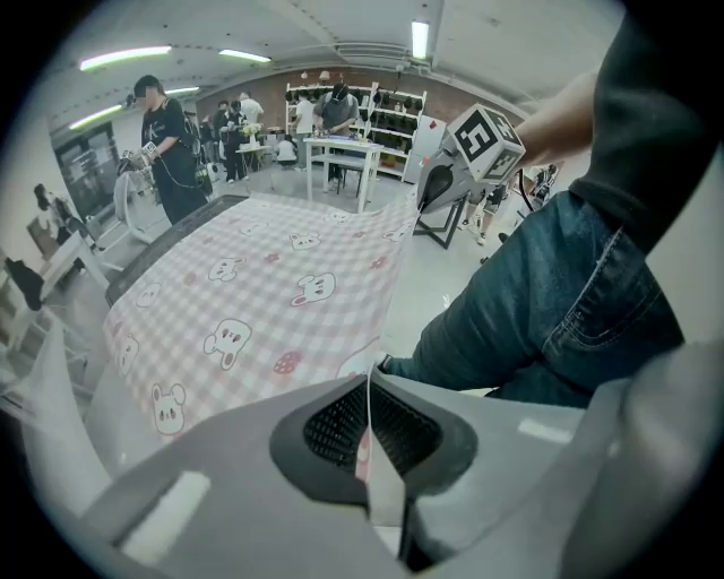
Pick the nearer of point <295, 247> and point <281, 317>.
I'd say point <281, 317>.
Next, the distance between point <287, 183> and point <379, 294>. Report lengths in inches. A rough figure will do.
My estimate is 112 in.
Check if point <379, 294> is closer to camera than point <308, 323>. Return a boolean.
false
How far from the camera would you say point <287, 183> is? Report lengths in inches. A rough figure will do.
Approximately 90 in.
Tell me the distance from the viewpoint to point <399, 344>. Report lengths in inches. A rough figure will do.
Approximately 40 in.
